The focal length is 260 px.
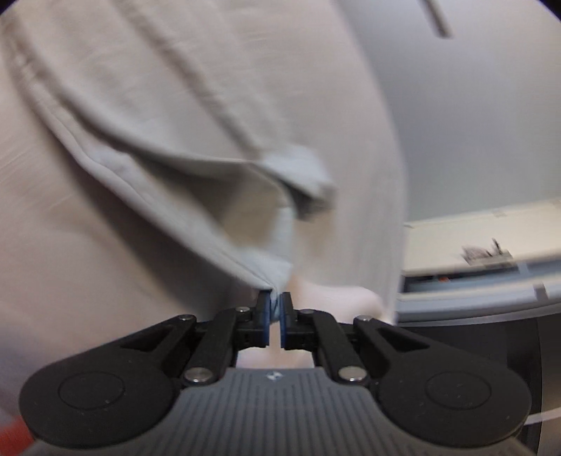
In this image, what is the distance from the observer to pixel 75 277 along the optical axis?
109 millimetres

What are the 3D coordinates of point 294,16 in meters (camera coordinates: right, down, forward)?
(0.033, -0.434, 0.379)

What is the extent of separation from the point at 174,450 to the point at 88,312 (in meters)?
0.116

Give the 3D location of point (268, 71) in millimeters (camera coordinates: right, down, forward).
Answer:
(-12, -205, 278)

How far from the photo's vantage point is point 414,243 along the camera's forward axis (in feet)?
6.102

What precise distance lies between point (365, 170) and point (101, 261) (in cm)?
52.7

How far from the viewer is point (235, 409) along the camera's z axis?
0.149ft

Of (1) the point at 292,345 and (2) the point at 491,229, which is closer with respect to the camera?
(1) the point at 292,345

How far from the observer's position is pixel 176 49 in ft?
0.556

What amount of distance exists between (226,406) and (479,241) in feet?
6.640

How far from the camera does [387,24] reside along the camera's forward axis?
1.164 meters

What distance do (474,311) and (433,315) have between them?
0.987 feet

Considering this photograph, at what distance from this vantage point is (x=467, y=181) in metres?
1.620

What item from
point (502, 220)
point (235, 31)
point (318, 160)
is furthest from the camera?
point (502, 220)

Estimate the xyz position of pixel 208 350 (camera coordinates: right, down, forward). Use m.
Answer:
(-0.020, 0.032, 0.067)

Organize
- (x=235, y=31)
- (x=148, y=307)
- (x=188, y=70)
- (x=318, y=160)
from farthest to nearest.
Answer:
(x=318, y=160), (x=235, y=31), (x=188, y=70), (x=148, y=307)

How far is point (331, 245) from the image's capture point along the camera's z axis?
1.151 feet

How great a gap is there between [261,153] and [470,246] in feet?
6.059

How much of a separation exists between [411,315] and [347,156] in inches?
59.83

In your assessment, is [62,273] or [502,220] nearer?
[62,273]

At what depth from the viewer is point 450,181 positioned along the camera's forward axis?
169.0 centimetres

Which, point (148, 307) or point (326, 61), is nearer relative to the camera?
point (148, 307)

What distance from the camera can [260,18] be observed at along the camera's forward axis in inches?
10.99
